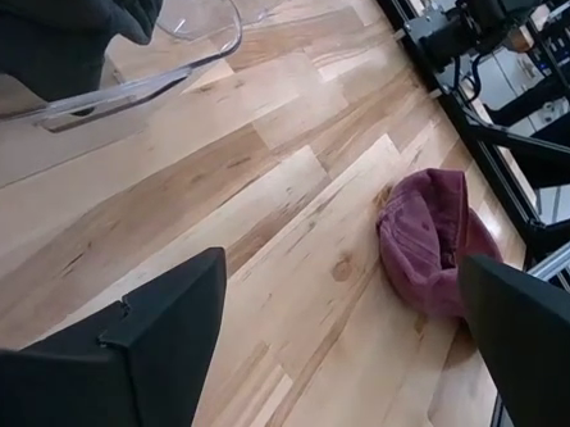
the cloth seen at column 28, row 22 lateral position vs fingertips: Left: 0.120 m
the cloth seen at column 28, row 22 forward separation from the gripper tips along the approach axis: 0.073 m
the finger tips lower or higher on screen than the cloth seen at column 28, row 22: Lower
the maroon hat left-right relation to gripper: Right
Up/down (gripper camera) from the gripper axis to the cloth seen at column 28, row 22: Up
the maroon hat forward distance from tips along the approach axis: 0.332 m
